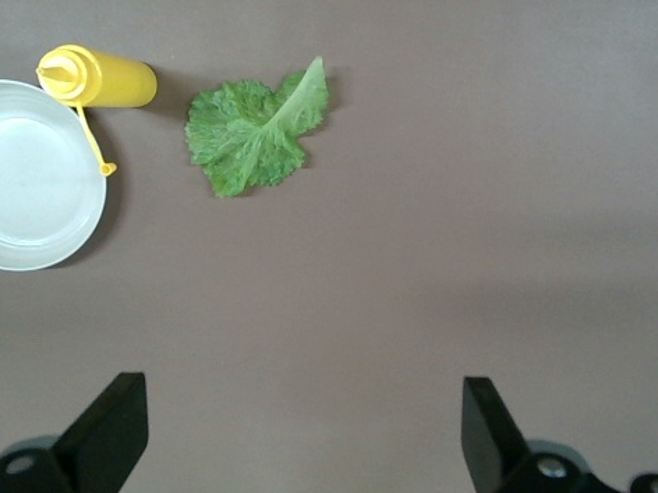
Operator: Verify: TCP axis passes within 2 inches of the leaf. Write 1 for yes and 0 for no.
Robot: 0
Operator: Relative to the TCP, is the yellow squeeze bottle off to the right? Write 1 for yes and 0 for no.
Robot: 0
Operator: Up or down, in the image from the gripper's camera, to point the fingers at the yellow squeeze bottle?
Robot: Camera frame says up.
Operator: how far is the yellow squeeze bottle in front of gripper along the direction its pointing
I need it in inches.
Robot: About 10.3 inches along the axis.
Operator: How far to go forward till I'm level with the leaf? I need it in inches.
Robot: Looks like 15.4 inches.
